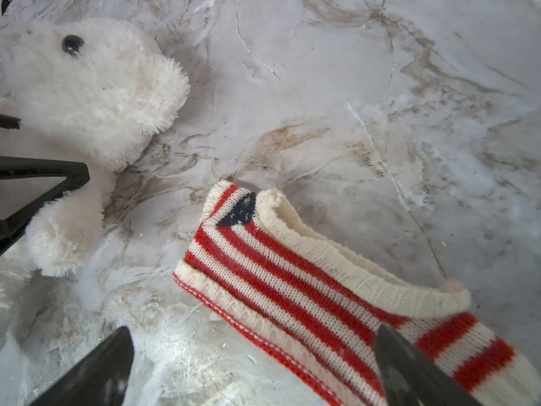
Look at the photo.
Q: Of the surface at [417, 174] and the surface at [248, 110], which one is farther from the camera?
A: the surface at [248, 110]
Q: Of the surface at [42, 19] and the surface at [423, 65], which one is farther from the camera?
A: the surface at [42, 19]
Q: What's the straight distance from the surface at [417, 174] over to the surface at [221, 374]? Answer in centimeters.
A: around 18.4 cm
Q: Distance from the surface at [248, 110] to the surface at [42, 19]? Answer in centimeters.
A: around 42.7 cm
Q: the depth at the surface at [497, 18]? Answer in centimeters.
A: around 18.0 cm
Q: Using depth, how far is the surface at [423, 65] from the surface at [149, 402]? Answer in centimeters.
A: around 30.7 cm
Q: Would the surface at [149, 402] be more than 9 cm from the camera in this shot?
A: yes
